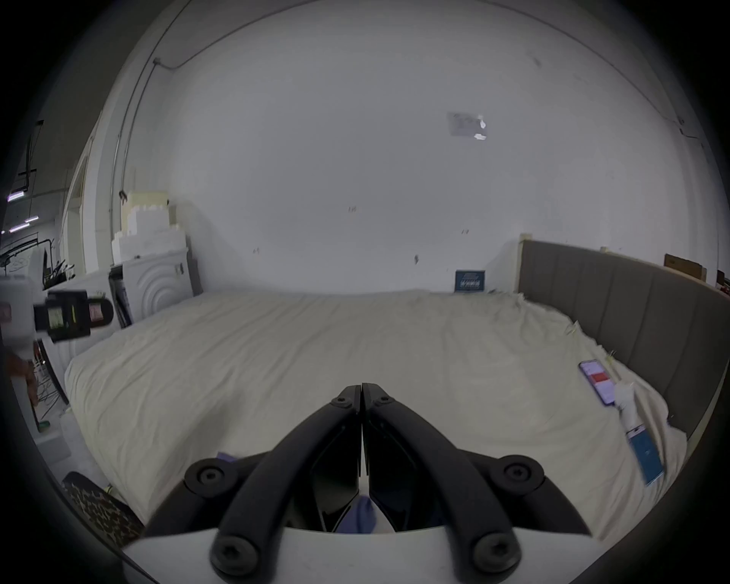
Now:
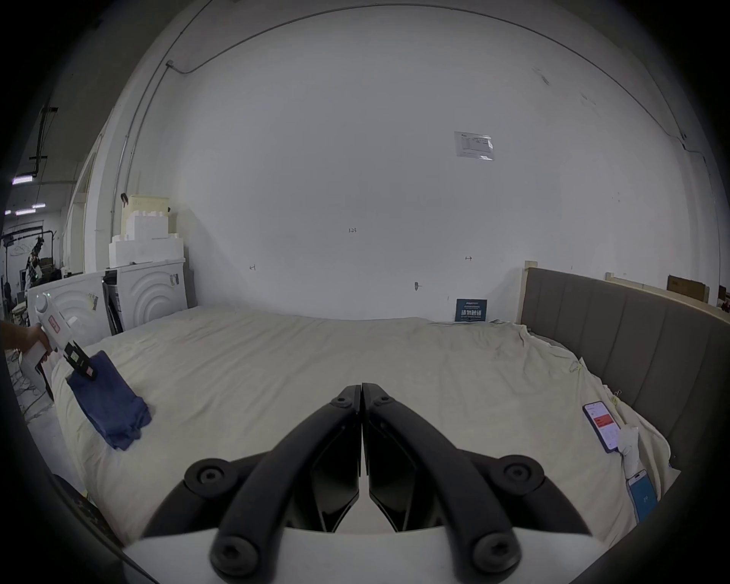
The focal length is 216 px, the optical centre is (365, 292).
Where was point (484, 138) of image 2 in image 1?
[476, 118]
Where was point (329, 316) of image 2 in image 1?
[334, 292]
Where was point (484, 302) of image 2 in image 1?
[482, 273]
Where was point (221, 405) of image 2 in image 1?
[240, 376]
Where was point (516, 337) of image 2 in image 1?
[513, 304]
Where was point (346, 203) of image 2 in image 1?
[345, 183]
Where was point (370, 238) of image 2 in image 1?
[369, 216]
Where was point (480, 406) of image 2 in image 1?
[481, 362]
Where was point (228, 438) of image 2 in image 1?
[250, 404]
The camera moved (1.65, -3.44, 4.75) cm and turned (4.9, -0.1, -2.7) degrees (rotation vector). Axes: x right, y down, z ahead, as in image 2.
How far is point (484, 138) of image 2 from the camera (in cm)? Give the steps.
Match in image 1: (476, 118)
Lens distortion: too large to triangulate
Estimated depth ~ 87.6 cm
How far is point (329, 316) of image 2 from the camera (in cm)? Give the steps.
Match in image 1: (334, 292)
Lens distortion: small
Without the rotation = (334, 292) rotated by (-4.9, 0.1, 2.7) degrees = (334, 309)
Parallax in y = 309 - 316 = -7 px, too small to triangulate
Estimated depth ~ 119.6 cm
